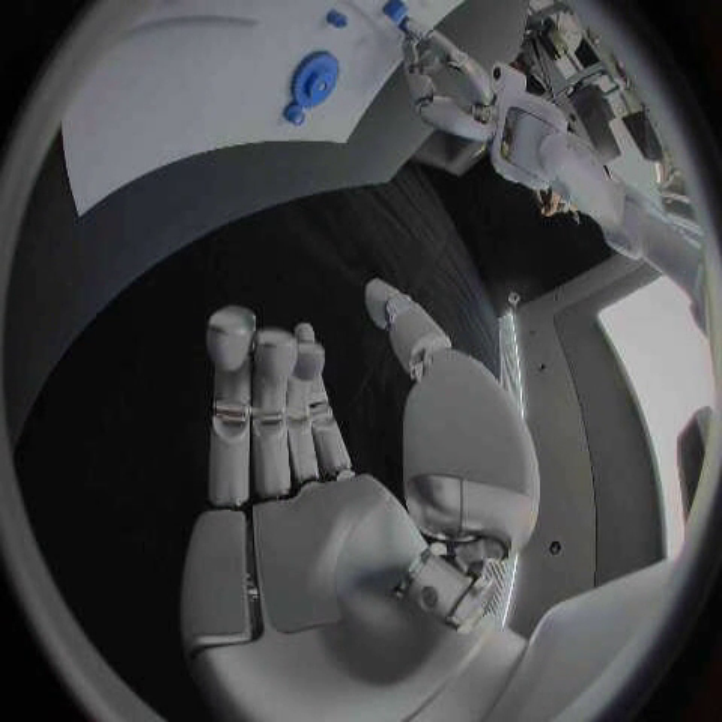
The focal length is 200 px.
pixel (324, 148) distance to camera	0.274 m
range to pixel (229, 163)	0.166 m
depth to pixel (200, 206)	0.179 m
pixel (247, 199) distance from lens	0.244 m
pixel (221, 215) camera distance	0.224 m
